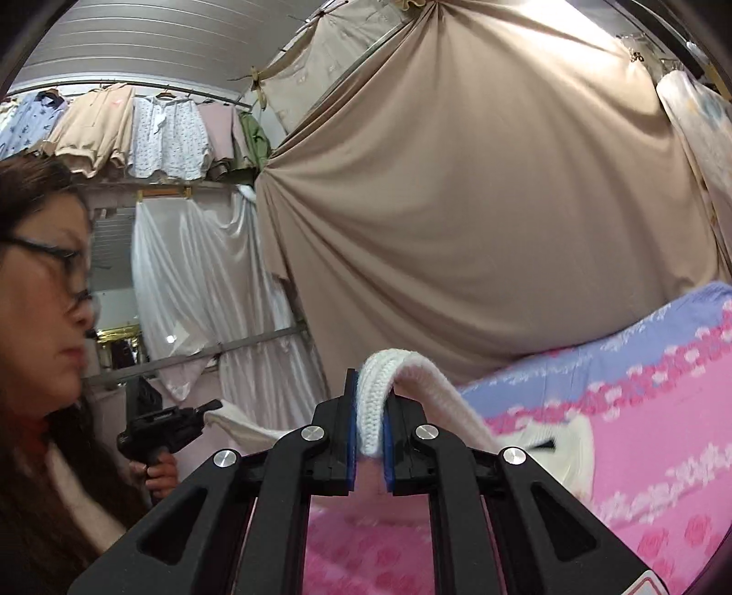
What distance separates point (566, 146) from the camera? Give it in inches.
17.3 in

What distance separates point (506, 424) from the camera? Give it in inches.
18.2 in

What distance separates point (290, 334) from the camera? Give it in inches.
46.7 in

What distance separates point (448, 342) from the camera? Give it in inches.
32.9 in

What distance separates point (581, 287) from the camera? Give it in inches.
20.7 in

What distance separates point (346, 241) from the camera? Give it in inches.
35.3 in

